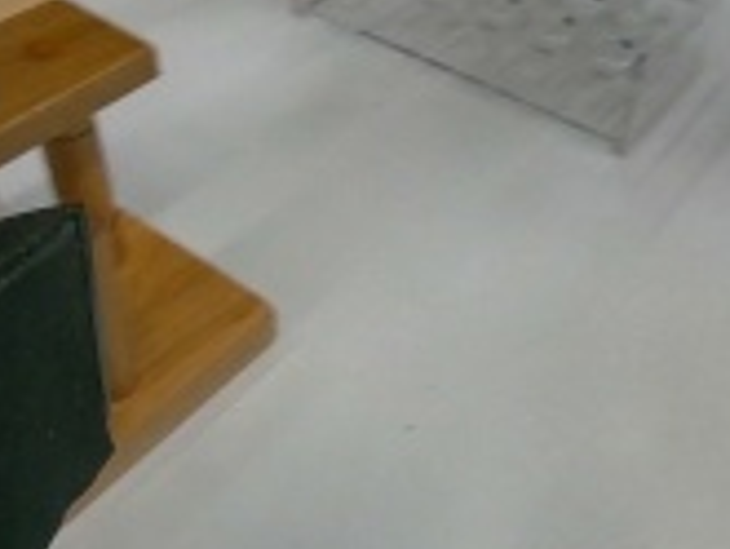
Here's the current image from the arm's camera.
Prompt: How far does the camera sit from the spot at pixel 577,475, in cm? Just the number.
Response: 25.1

Prompt: Distance of the spot at pixel 511,462 from the lens, in cm? Just the number.
Response: 25.4

Prompt: What's the camera depth reading for the spot at pixel 289,511, in cm? Just the number.
Response: 24.5

Prompt: Between the spot at pixel 46,453 and the spot at pixel 285,139, which is at greater depth?
Response: spot at pixel 285,139

Prompt: The spot at pixel 152,267 and the spot at pixel 674,50: which one is nearer to the camera?
Response: spot at pixel 152,267

Prompt: Please determine how far apart the spot at pixel 289,511 and the spot at pixel 511,462 are. Report lengths in cm. Just the number.
Response: 5.8

Prompt: Q: distance between the spot at pixel 46,453 and the spot at pixel 577,475, in cm? Just the number.
Response: 19.0

